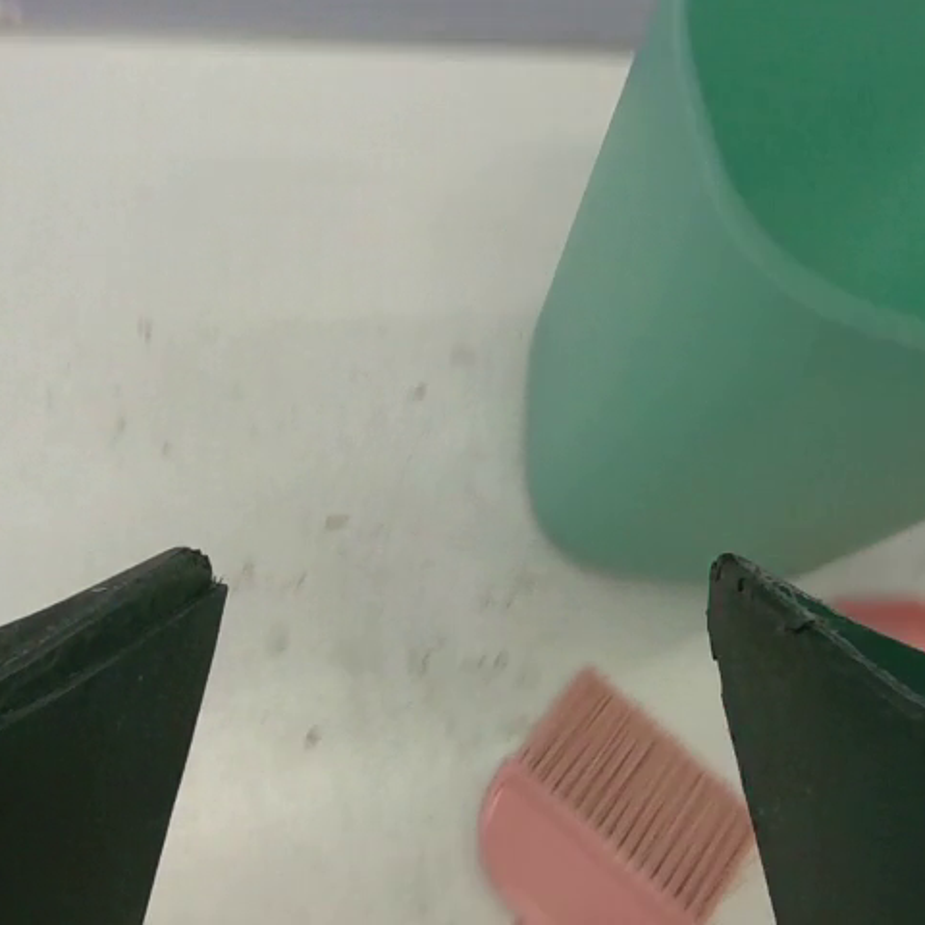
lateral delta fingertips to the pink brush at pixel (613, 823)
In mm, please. Something like 66 mm right.
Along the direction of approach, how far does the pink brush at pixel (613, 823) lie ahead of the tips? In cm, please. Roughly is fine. Looks like 4 cm.
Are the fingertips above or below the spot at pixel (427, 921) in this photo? In the photo, the fingertips are above the spot at pixel (427, 921).
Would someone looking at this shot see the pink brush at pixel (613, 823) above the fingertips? No.
